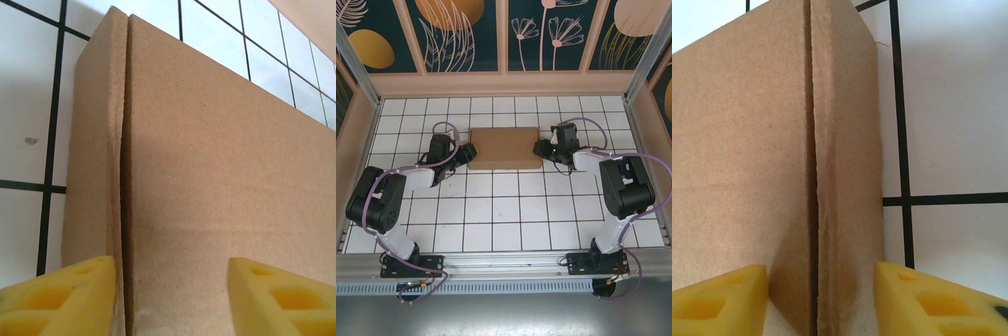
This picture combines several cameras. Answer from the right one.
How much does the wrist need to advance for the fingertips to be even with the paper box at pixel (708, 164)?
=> 45 mm
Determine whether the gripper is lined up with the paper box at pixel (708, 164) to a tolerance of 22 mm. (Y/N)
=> N
